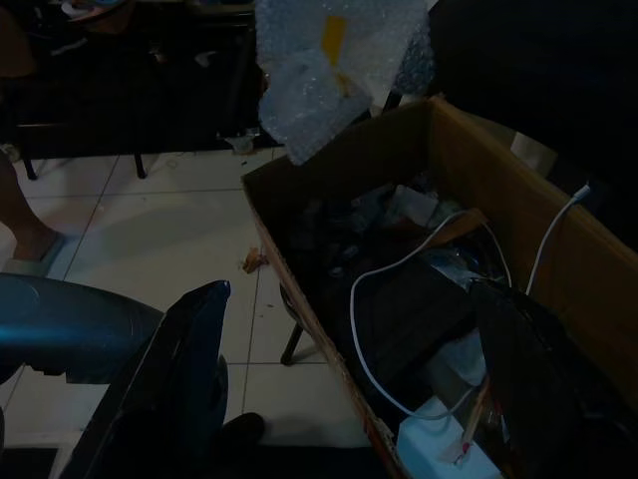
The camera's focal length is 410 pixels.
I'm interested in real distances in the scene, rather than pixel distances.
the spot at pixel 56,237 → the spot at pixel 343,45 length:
121.7 centimeters
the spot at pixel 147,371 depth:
7.1 centimeters
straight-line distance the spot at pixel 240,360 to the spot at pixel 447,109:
70.8 centimeters
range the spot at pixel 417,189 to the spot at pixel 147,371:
59.0 centimeters
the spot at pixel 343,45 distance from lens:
37.5 centimeters
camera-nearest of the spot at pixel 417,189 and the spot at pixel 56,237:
the spot at pixel 417,189
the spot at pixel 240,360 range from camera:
94.2 centimeters
